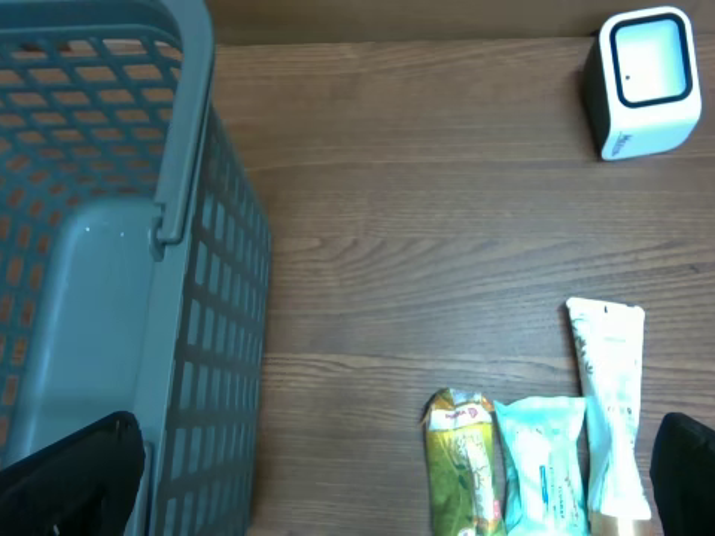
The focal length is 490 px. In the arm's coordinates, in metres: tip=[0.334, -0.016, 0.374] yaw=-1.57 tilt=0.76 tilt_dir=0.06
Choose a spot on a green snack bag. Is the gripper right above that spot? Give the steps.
Green snack bag: pixel (458, 419)
Where the gripper would land: (407, 424)
Offset right in the picture ≈ 0.044 m
Offset up in the picture ≈ 0.006 m
Picture right, in the arm's axes = (cos(yaw), sin(yaw)) = (cos(-1.57), sin(-1.57)) = (0.001, -1.000)
Picture up, in the arm's axes = (-sin(yaw), cos(yaw)) = (1.000, 0.001)
Move = offset right × picture right + offset up × picture up = 0.044 × (0.001, -1.000) + 0.006 × (1.000, 0.001) = (0.006, -0.044) m
Target = tip + move = (0.334, -0.016) + (0.006, -0.044) = (0.340, -0.060) m
Distance to move = √(0.006² + (-0.044)²) = 0.044 m
Lined up (within 0.02 m)? 0.044 ≥ 0.02, so no
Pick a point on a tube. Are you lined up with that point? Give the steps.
Tube: pixel (607, 322)
Where the gripper would land: (407, 424)
Offset right in the picture ≈ 0.187 m
Offset up in the picture ≈ 0.094 m
Picture right, in the arm's axes = (cos(yaw), sin(yaw)) = (cos(-1.57), sin(-1.57)) = (0.001, -1.000)
Picture up, in the arm's axes = (-sin(yaw), cos(yaw)) = (1.000, 0.001)
Move = offset right × picture right + offset up × picture up = 0.187 × (0.001, -1.000) + 0.094 × (1.000, 0.001) = (0.094, -0.187) m
Target = tip + move = (0.334, -0.016) + (0.094, -0.187) = (0.428, -0.203) m
Distance to move = √(0.094² + (-0.187)²) = 0.209 m
Lined up (within 0.02 m)? 0.209 ≥ 0.02, so no
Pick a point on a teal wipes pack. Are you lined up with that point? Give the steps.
Teal wipes pack: pixel (541, 422)
Where the gripper would land: (407, 424)
Offset right in the picture ≈ 0.119 m
Offset up in the picture ≈ 0.004 m
Picture right, in the arm's axes = (cos(yaw), sin(yaw)) = (cos(-1.57), sin(-1.57)) = (0.001, -1.000)
Picture up, in the arm's axes = (-sin(yaw), cos(yaw)) = (1.000, 0.001)
Move = offset right × picture right + offset up × picture up = 0.119 × (0.001, -1.000) + 0.004 × (1.000, 0.001) = (0.004, -0.119) m
Target = tip + move = (0.334, -0.016) + (0.004, -0.119) = (0.338, -0.135) m
Distance to move = √(0.004² + (-0.119)²) = 0.119 m
Lined up (within 0.02 m)? 0.119 ≥ 0.02, so no
